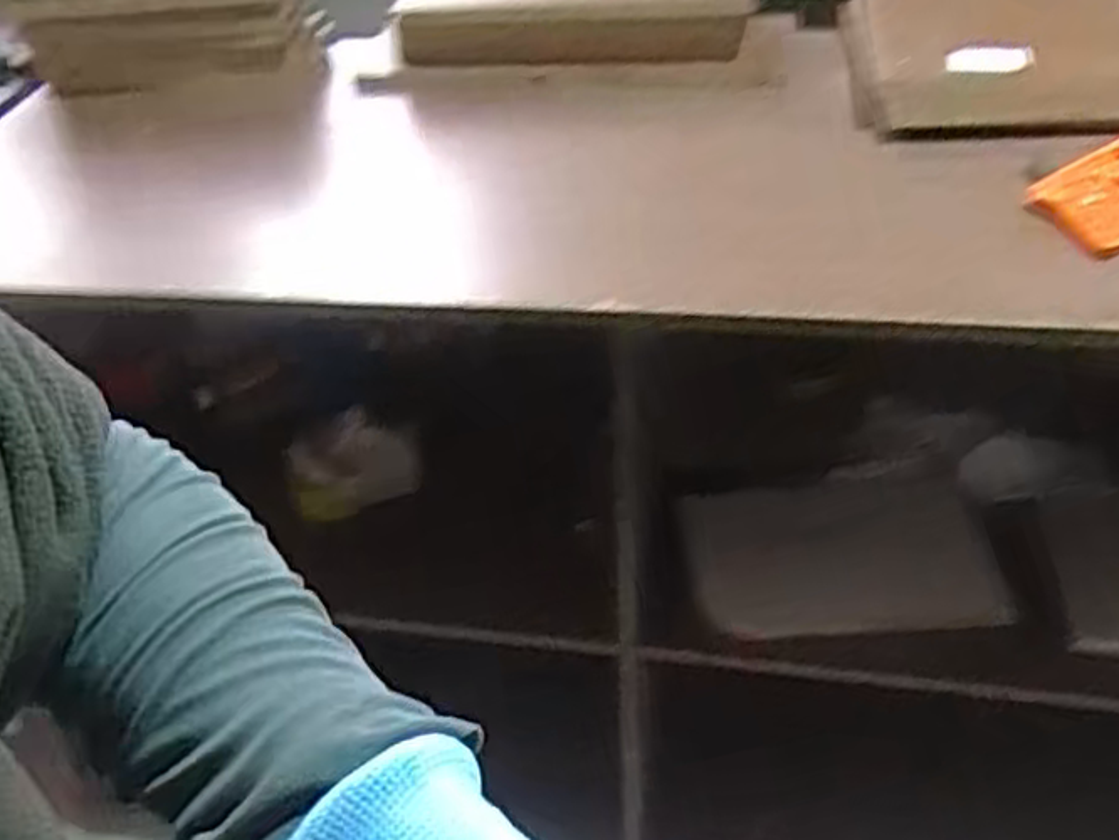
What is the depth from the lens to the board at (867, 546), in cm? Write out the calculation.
Opposite edges: (685, 563), (989, 546)
Physical size across the view ≈ 36.3 cm
Size in the image = sqrt((989 - 685)^2 + (563 - 546)^2) = 304 px
Focal length ≈ 1130 px
Depth = focal length * physical size / size in the image = 1130 * 36.3 / 304 = 134.9 cm
